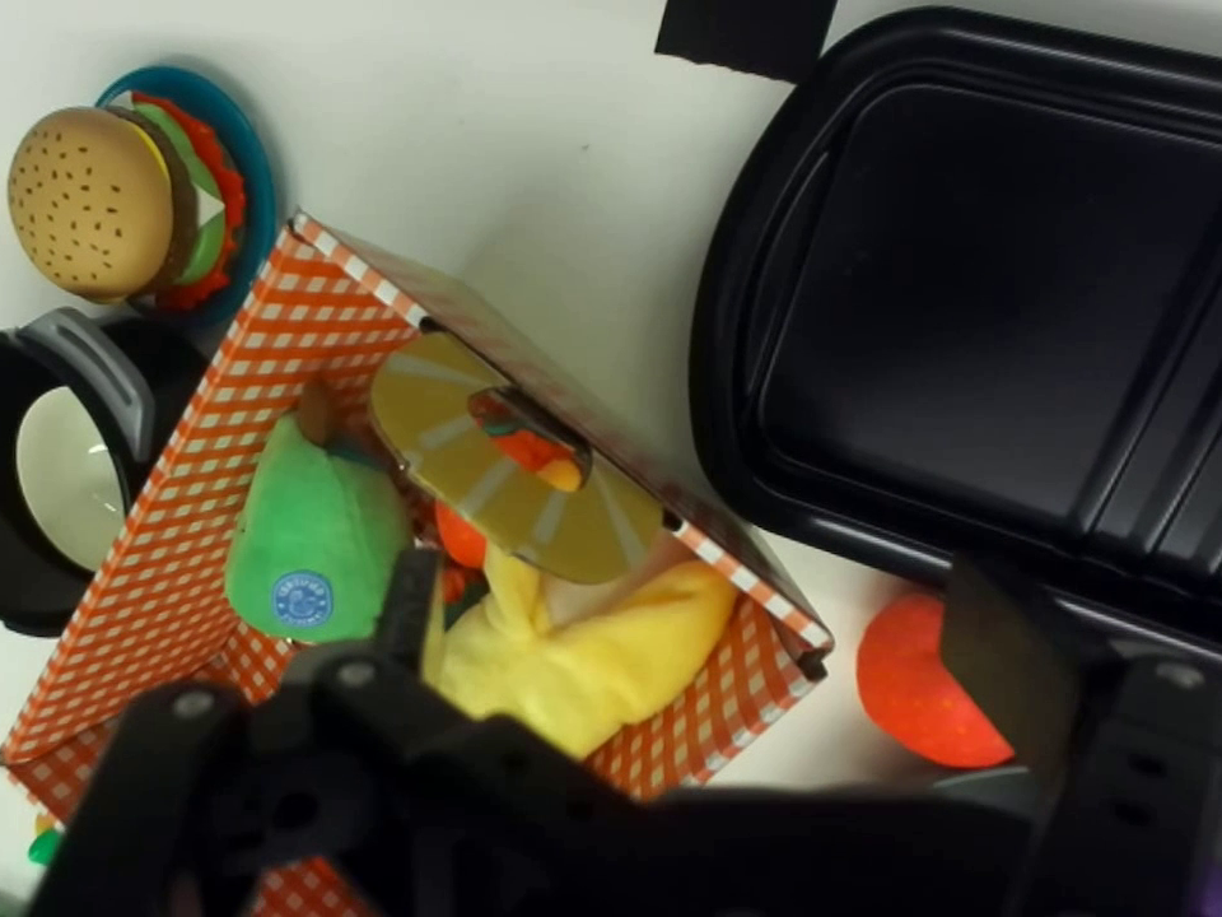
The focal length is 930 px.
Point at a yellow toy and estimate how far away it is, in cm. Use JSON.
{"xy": [583, 656], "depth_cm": 27.4}
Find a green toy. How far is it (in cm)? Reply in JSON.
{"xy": [315, 541], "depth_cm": 29.4}
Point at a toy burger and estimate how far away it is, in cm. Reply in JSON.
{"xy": [91, 203], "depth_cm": 31.3}
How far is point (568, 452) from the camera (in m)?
0.237
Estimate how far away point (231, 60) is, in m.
0.356
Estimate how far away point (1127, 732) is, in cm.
9.6
